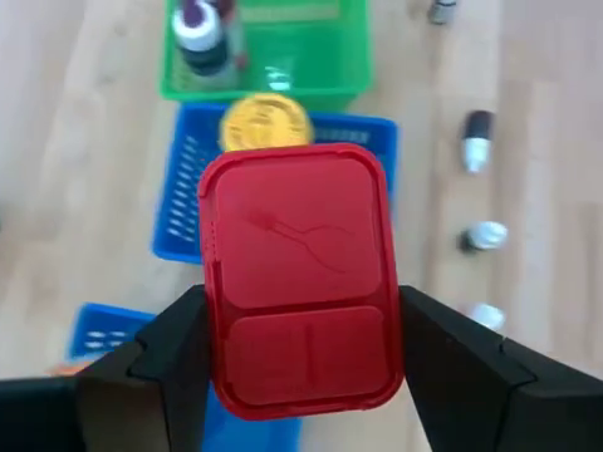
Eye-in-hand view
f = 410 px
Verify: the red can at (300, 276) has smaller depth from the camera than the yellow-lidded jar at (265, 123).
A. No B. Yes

B

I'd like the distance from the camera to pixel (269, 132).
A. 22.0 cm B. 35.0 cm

A

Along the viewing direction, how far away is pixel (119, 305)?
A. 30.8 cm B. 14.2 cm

A

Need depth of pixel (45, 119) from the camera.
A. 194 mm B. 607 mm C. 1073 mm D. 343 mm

D

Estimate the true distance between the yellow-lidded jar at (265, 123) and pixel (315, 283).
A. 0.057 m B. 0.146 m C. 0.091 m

B

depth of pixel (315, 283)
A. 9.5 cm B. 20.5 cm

A

